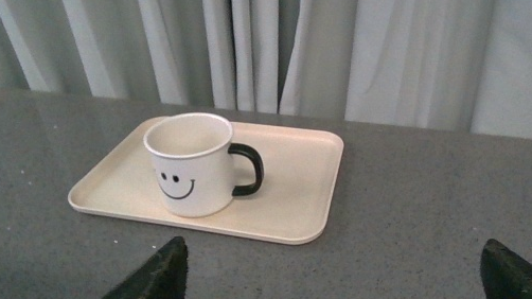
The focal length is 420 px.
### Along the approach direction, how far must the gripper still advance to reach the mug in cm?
29.9 cm

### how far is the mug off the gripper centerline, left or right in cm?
11.0 cm to the left

